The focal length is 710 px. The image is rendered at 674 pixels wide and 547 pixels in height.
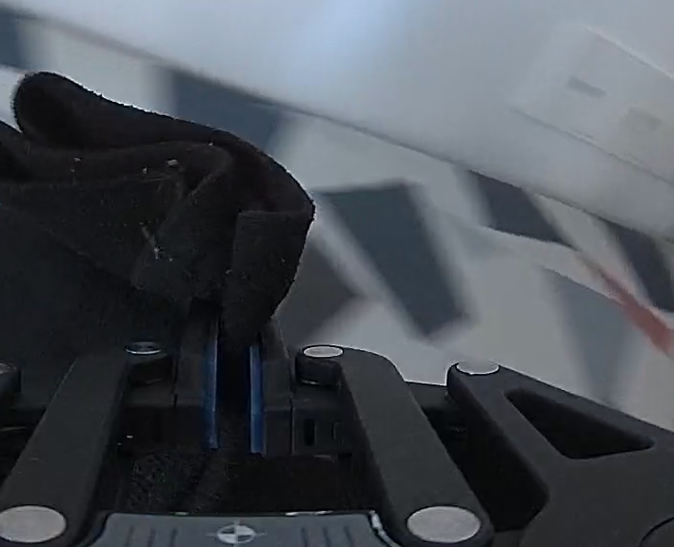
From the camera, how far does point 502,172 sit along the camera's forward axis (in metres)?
0.613

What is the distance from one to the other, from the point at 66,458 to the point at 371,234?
40.6 cm

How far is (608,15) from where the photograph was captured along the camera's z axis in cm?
52.2

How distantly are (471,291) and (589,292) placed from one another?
147 millimetres

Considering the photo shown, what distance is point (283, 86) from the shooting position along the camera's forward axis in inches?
19.97

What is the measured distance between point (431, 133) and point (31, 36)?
31.7cm

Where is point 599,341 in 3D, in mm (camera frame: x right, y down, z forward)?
(204, 58, 529)

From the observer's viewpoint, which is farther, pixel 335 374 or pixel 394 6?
pixel 394 6

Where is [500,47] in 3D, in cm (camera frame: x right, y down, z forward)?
(13.0, -17.0, 52.4)

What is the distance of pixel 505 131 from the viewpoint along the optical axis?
58.2 cm

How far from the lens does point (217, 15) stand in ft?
1.507

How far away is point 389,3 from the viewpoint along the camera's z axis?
48.0 centimetres

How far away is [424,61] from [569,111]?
150 millimetres

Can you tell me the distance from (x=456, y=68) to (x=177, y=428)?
47.7 cm

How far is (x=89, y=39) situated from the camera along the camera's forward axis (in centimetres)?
45.0

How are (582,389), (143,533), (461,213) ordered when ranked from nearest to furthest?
(143,533)
(582,389)
(461,213)

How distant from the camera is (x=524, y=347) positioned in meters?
0.476

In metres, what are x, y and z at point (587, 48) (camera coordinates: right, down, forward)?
(0.210, -0.174, 0.539)

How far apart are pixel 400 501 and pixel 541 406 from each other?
0.102 ft

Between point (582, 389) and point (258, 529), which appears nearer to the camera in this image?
point (258, 529)

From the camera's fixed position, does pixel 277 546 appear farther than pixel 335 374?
No

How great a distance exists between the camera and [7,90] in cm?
38.4

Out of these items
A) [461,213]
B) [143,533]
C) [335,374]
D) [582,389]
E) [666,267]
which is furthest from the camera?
[666,267]
